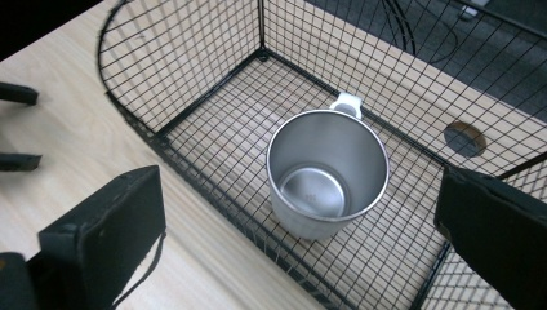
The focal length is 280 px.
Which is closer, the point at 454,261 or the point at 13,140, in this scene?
the point at 454,261

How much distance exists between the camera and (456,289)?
0.258 m

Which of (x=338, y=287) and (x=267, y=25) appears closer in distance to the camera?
(x=338, y=287)

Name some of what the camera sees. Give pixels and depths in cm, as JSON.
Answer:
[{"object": "basket", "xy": [194, 58], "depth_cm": 38.8}, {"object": "steel cup", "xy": [327, 175], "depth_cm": 28.8}]

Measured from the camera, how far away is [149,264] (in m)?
0.270

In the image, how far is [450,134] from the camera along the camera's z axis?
339mm

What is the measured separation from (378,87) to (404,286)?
23.7 cm

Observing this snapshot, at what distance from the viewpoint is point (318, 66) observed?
384 mm

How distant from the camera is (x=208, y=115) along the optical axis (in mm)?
348

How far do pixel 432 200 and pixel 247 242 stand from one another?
0.202 metres

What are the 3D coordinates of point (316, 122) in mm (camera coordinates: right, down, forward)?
(38, -28, 243)

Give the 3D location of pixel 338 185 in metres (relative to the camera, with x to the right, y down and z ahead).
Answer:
(0.066, 0.031, 0.283)

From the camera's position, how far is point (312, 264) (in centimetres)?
27.0

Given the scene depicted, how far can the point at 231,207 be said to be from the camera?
0.972 feet

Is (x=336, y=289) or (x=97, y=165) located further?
(x=97, y=165)

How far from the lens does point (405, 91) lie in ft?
1.197

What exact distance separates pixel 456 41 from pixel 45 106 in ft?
4.724

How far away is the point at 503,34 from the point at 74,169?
5.420ft
